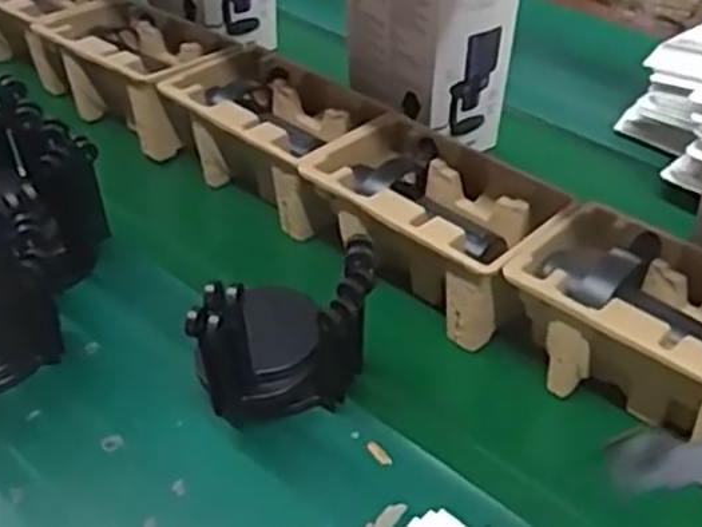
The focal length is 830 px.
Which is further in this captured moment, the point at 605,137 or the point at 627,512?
the point at 605,137

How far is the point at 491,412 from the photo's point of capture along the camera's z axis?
2.319 ft

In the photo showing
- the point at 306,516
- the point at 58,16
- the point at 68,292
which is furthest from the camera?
the point at 58,16

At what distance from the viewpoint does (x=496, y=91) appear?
95.0cm

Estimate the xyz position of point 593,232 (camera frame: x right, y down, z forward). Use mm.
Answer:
(209, -27, 713)

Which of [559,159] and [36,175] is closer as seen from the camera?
[36,175]

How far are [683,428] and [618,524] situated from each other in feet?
0.300

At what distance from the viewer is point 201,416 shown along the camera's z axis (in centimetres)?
67.7

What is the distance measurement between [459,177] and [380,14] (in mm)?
244

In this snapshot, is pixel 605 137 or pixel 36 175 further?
pixel 605 137

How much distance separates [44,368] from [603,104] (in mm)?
763

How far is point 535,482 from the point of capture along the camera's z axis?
0.679 meters

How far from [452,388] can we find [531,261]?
140 millimetres

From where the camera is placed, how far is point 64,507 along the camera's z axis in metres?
0.622

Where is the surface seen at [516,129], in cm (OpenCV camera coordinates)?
(21.6, -17.5, 108.0)

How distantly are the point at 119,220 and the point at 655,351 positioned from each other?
1.877ft

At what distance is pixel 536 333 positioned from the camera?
2.380 ft

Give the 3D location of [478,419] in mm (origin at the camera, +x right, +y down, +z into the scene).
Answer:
(109, 133, 709)

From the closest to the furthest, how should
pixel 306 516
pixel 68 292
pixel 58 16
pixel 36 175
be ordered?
pixel 306 516 < pixel 36 175 < pixel 68 292 < pixel 58 16

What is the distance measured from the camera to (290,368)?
2.146ft

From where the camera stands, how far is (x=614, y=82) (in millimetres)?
1132

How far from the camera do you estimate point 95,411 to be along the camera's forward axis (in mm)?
686

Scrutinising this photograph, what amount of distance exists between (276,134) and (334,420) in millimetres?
304
